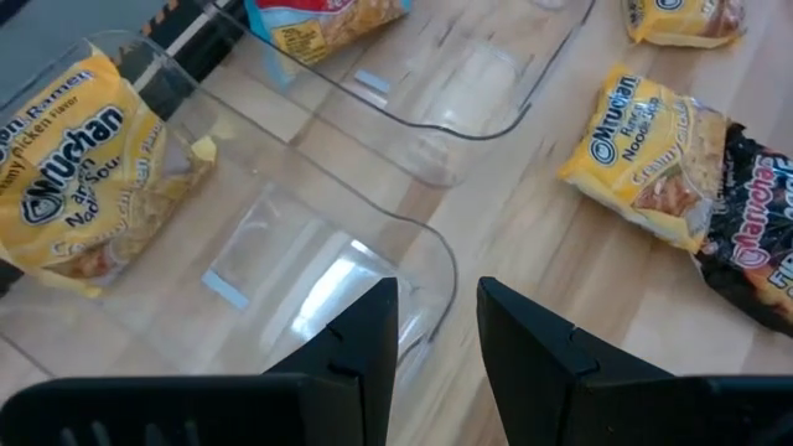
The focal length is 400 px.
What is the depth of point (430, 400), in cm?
28.3
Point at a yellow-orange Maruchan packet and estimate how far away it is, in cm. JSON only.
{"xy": [97, 174], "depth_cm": 23.0}
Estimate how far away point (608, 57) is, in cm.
37.5
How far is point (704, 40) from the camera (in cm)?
36.6
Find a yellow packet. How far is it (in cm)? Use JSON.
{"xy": [700, 24], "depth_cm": 35.5}
